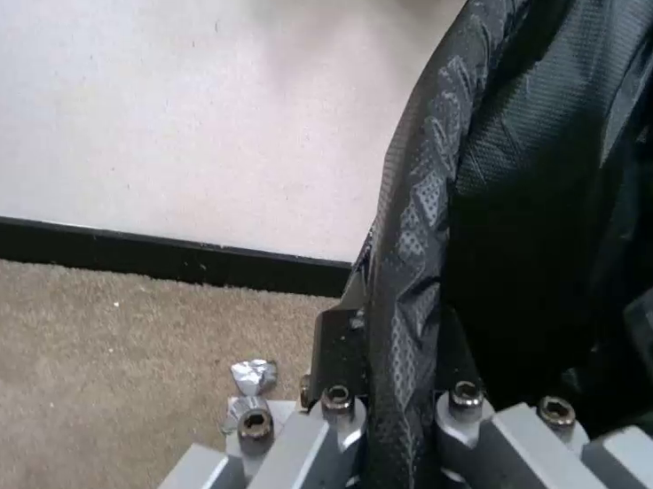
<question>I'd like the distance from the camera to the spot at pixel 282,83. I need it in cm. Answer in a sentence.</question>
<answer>The distance from the camera to the spot at pixel 282,83 is 54.9 centimeters.</answer>
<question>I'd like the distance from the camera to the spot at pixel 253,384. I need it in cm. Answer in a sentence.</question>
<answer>The distance from the camera to the spot at pixel 253,384 is 57.4 centimeters.</answer>
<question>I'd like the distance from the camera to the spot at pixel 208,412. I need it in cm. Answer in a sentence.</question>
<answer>The distance from the camera to the spot at pixel 208,412 is 54.1 centimeters.</answer>
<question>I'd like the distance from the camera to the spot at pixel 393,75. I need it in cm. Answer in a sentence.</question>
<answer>The distance from the camera to the spot at pixel 393,75 is 55.2 centimeters.</answer>
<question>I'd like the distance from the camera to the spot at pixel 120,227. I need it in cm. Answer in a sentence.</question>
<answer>The distance from the camera to the spot at pixel 120,227 is 62.0 centimeters.</answer>
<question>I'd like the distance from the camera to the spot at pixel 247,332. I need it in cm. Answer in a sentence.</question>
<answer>The distance from the camera to the spot at pixel 247,332 is 63.4 centimeters.</answer>
